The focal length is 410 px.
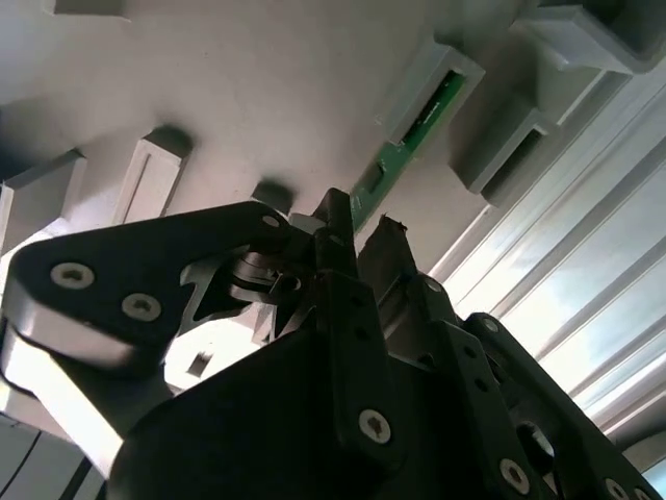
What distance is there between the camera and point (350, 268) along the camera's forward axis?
0.111 metres

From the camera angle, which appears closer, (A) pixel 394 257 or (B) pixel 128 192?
(A) pixel 394 257

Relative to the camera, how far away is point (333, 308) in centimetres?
8.7

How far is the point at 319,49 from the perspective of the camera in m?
0.150

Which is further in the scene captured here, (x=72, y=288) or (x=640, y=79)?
(x=640, y=79)

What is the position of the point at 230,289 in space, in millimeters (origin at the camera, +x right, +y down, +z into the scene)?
(-26, 11, 106)

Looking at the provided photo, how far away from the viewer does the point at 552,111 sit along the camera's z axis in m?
0.160

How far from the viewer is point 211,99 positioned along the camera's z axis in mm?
160

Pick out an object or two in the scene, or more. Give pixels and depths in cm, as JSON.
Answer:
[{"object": "ram", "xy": [393, 161], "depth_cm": 15.1}]

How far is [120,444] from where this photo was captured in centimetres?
6.2

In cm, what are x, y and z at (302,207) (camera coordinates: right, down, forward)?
(-1.3, -1.7, 18.2)

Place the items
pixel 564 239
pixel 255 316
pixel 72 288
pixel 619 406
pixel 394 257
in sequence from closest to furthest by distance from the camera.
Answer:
pixel 72 288 < pixel 394 257 < pixel 564 239 < pixel 255 316 < pixel 619 406

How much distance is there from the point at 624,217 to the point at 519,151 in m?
0.079

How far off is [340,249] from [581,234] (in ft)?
0.449

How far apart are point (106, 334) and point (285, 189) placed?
120 millimetres

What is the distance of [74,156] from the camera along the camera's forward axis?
6.71 inches

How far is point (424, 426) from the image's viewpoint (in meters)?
0.078

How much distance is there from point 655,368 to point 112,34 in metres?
0.313
